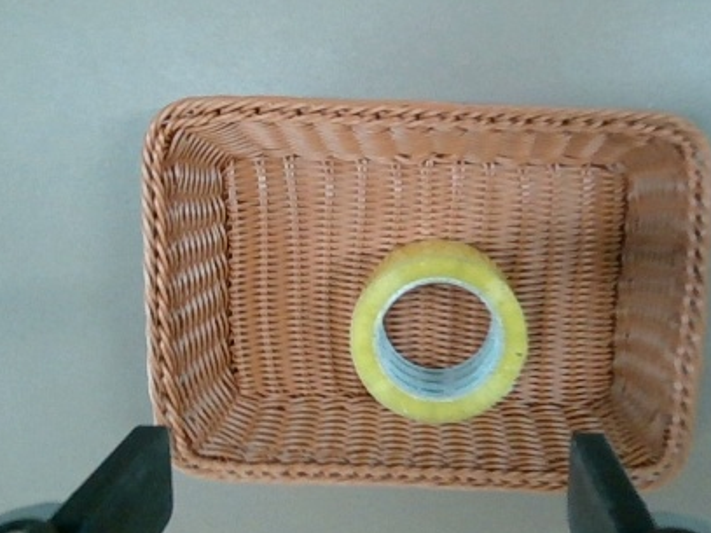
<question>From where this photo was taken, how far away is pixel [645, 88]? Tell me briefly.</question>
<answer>I'd say 17.2 inches.</answer>
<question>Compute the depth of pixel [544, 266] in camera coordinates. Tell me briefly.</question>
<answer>I'd estimate 18.3 inches.</answer>
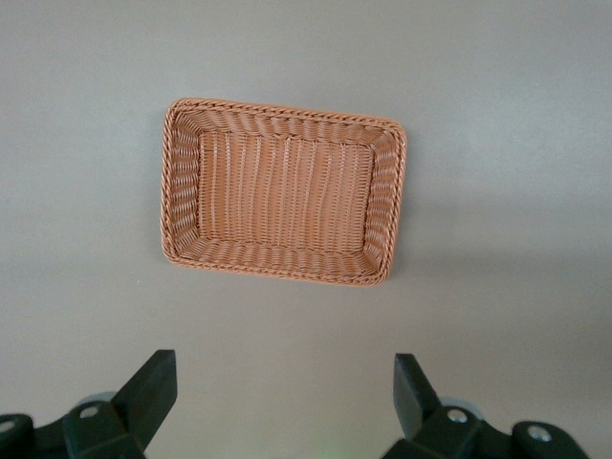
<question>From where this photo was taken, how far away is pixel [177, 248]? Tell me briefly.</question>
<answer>I'd say 22.0 inches.</answer>
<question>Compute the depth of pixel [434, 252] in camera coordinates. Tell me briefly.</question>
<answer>I'd estimate 24.0 inches.</answer>
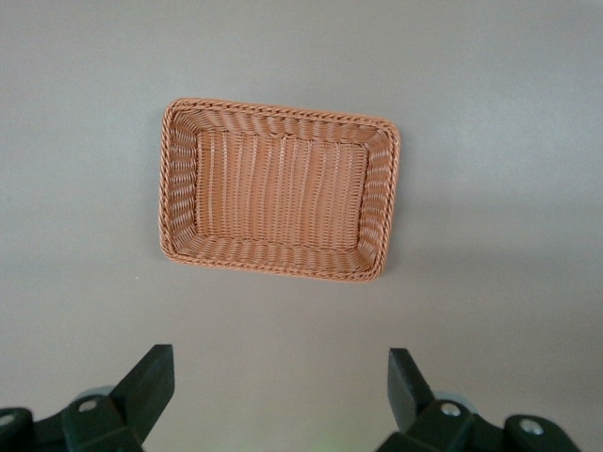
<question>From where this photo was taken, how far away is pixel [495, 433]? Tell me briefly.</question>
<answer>I'd say 4.0 inches.</answer>
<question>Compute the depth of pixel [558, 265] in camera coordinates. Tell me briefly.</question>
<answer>I'd estimate 24.2 inches.</answer>
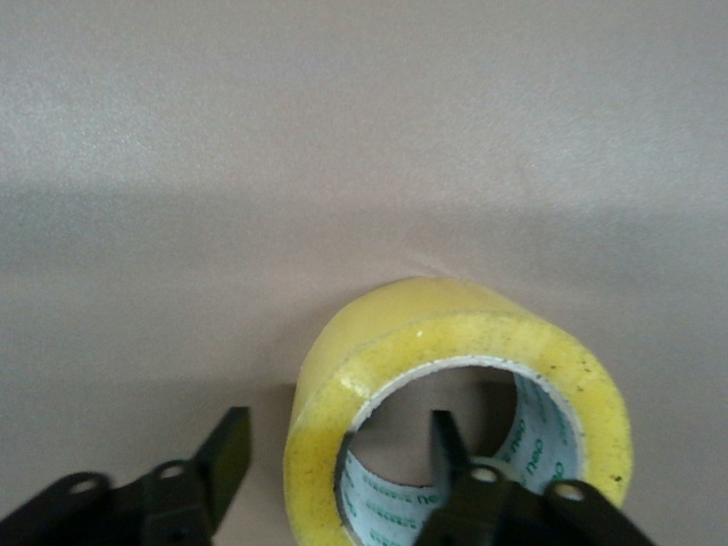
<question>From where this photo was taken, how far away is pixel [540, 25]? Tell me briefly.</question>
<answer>I'd say 6.2 inches.</answer>
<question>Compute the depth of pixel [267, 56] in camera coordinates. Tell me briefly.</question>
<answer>I'd estimate 5.9 inches.</answer>
